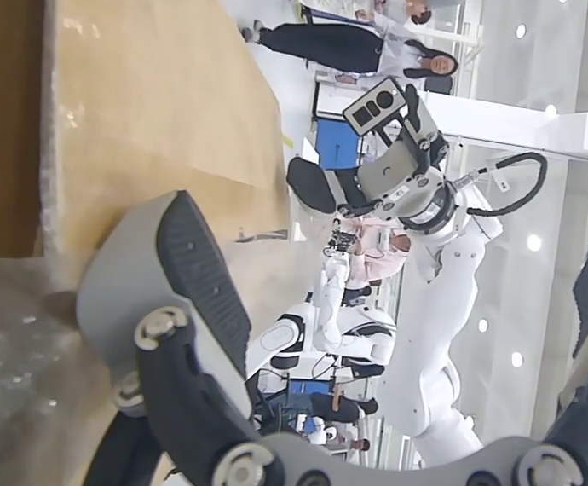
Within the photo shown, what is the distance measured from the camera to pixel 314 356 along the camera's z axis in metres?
2.137

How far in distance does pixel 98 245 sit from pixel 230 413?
5.2 centimetres

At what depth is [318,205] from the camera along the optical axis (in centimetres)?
34.7

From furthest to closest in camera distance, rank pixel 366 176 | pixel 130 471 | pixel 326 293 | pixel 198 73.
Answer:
pixel 326 293
pixel 366 176
pixel 198 73
pixel 130 471

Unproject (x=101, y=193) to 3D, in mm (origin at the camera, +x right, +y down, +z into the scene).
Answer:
(-45, -12, 109)

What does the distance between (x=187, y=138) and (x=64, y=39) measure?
0.215ft

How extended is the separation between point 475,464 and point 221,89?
0.606ft

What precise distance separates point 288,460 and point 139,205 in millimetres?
74

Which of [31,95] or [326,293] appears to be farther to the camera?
[326,293]

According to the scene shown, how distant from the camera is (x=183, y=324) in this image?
8.8cm

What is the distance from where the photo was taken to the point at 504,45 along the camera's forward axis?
531.8 centimetres

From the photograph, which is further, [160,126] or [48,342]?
[160,126]

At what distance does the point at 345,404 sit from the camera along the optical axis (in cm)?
423.9

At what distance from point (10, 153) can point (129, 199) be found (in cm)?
2.9

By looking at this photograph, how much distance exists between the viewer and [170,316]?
0.293 ft

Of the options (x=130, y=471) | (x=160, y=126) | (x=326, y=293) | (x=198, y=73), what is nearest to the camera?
(x=130, y=471)

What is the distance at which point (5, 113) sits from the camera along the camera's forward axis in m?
0.095

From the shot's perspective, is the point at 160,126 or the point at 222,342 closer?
the point at 222,342

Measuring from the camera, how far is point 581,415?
61 millimetres

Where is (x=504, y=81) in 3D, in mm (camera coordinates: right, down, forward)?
(3113, -2450, 5467)

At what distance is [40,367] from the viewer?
0.102 meters

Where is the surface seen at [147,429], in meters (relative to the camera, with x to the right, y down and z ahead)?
(-0.027, 0.035, 0.089)

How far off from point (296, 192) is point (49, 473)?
270mm
